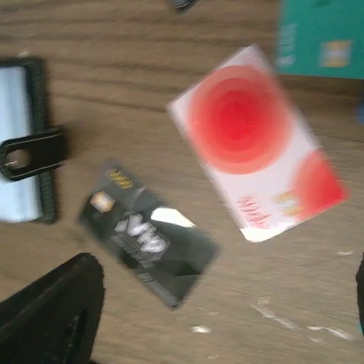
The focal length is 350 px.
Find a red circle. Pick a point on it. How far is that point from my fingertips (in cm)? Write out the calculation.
Where the fingertips would meet: at (230, 275), depth: about 9.5 cm
Red circle: at (253, 142), depth: about 17.3 cm
Forward = object depth - fingertip depth = 17.3 - 9.5 = 7.8 cm
Right of the fingertips: about 1.3 cm
Down from the fingertips: about -3.8 cm
Distance = sqrt(forward^2 + right^2 + down^2) = sqrt(7.8^2 + 1.3^2 + (-3.8)^2) = 8.8 cm
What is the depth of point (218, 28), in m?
0.17
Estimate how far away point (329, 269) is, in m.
0.17
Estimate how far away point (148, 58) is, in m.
0.19
